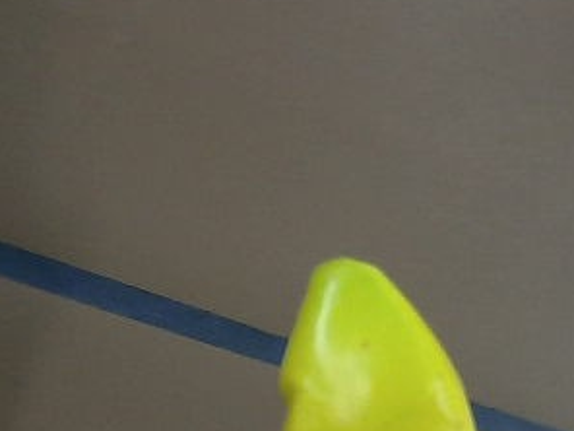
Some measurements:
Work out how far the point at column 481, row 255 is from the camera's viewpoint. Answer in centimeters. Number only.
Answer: 32.8
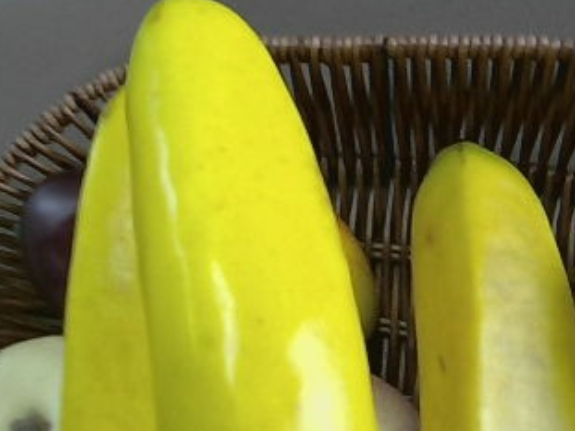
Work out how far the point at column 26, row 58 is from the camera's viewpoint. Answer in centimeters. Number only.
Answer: 35.0
